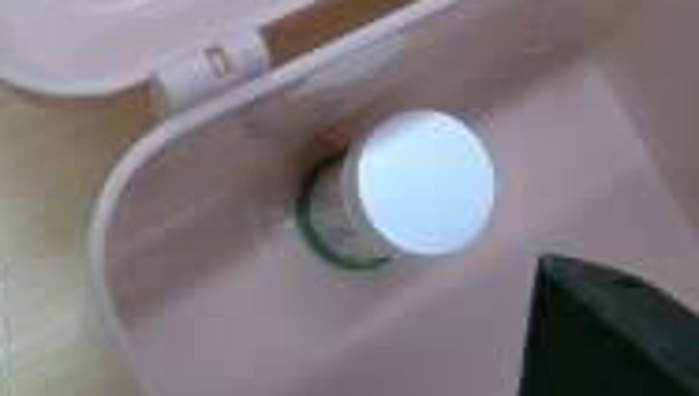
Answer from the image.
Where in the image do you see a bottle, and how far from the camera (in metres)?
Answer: (398, 196), 0.22 meters
